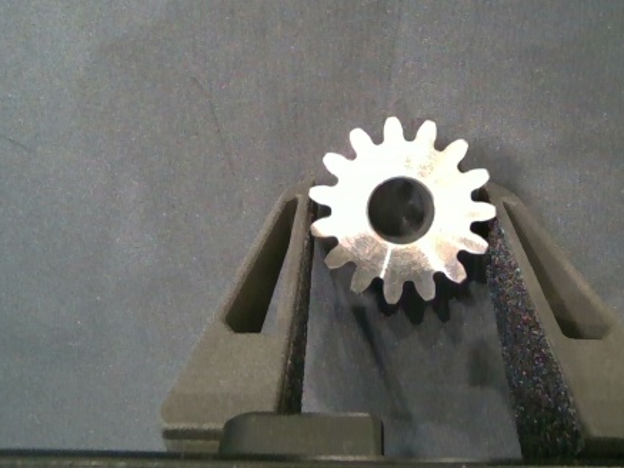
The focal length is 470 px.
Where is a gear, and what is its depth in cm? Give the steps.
Location: (406, 210)
Opposite edges: (331, 213), (492, 206)
Apparent span = √((492 - 331)² + (213 - 206)²) = 161 px
Physical span ≈ 3.8 cm
Depth = focal length × physical span / apparent span = 470 × 3.8 / 161 = 11.1 cm
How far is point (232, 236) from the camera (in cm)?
13.3
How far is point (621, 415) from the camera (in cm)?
6.6
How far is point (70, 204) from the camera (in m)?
0.136
